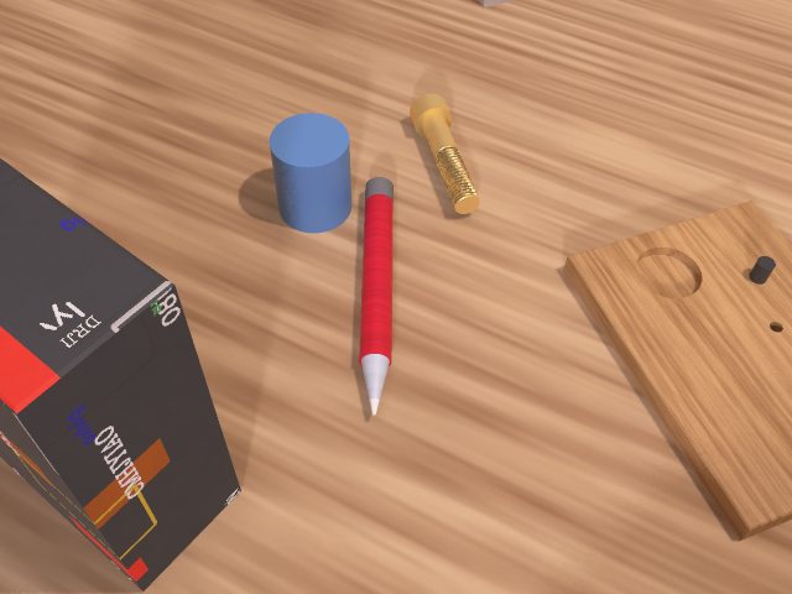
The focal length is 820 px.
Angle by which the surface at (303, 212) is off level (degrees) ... 90°
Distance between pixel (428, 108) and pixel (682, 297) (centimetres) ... 12 centimeters
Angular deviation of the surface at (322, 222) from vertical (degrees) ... 0°
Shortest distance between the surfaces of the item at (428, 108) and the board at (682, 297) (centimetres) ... 4 centimeters
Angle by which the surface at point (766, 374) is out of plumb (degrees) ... 90°
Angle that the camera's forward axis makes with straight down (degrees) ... 37°
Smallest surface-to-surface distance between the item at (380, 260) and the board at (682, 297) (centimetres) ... 6 centimeters
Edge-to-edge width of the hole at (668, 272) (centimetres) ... 2 centimeters
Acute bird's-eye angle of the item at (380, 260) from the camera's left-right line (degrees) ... 90°
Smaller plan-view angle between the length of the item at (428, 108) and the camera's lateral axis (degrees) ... 76°
